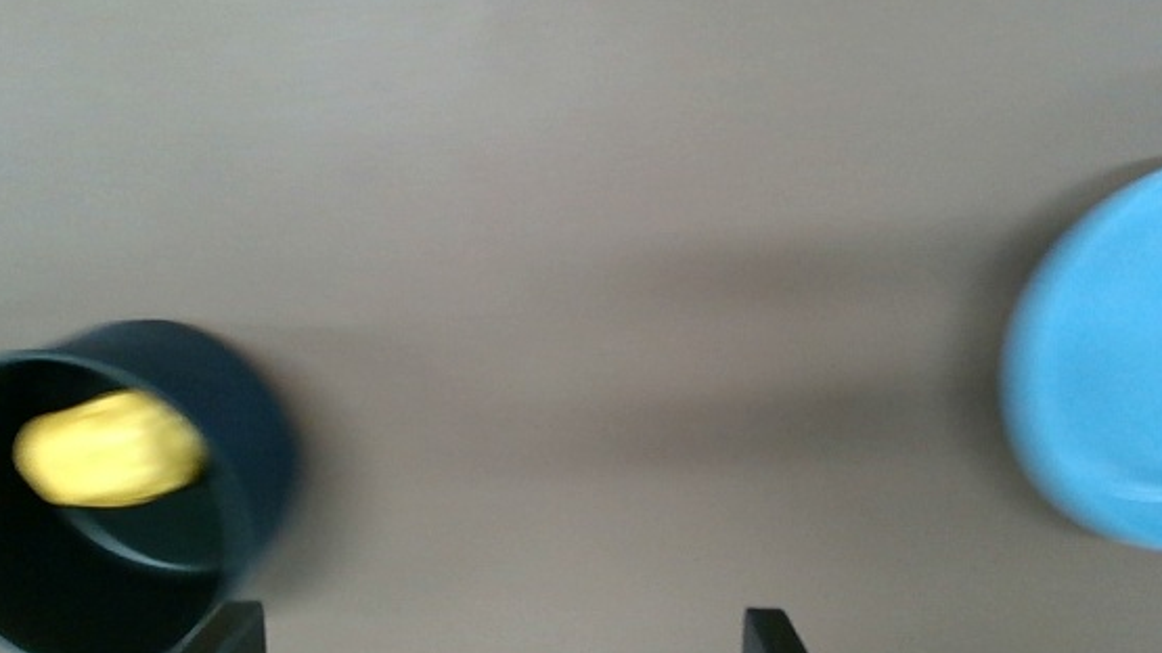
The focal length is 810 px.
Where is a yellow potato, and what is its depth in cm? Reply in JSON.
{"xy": [114, 451], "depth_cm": 39.6}
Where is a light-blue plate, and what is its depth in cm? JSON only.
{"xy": [1114, 356], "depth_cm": 38.8}
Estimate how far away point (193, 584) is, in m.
0.440
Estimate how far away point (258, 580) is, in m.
0.472
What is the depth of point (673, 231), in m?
0.401
